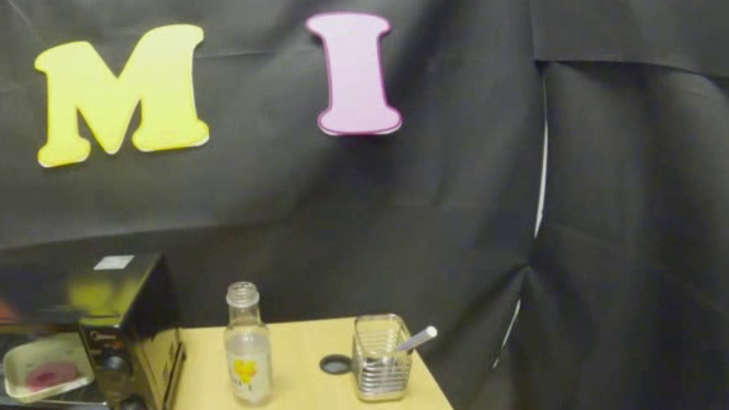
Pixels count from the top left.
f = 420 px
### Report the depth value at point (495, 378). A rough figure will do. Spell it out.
One thousand millimetres

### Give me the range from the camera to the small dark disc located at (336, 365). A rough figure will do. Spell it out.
Five hundred seventy-three millimetres

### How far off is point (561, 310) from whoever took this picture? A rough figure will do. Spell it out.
Eight hundred eighteen millimetres

